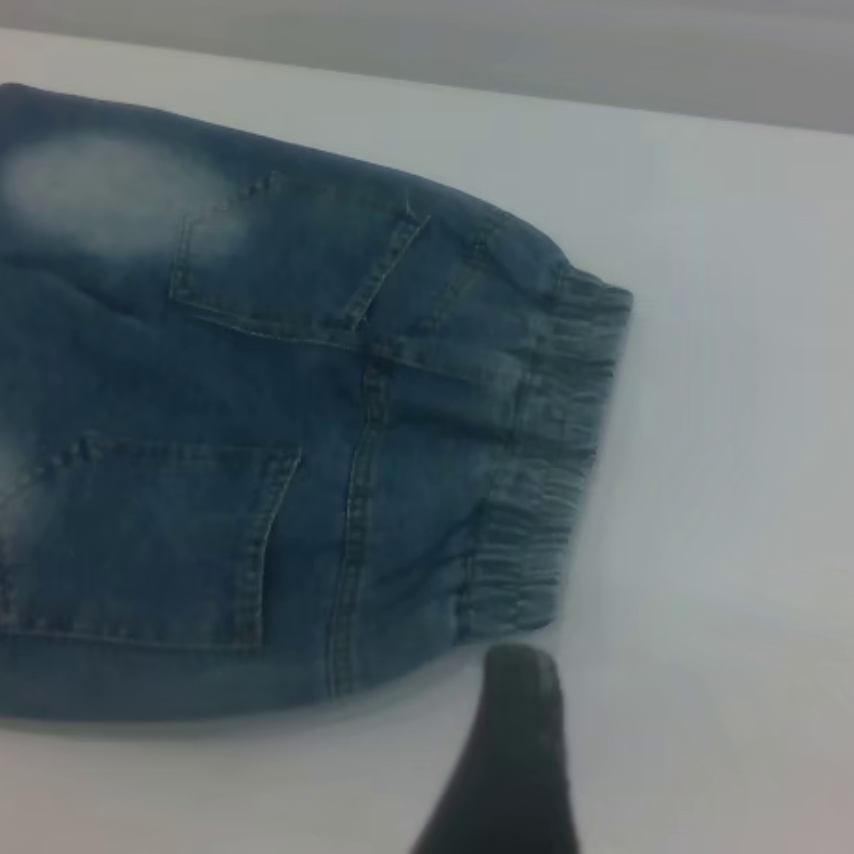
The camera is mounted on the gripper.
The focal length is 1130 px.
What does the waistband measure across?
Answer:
4.1 centimetres
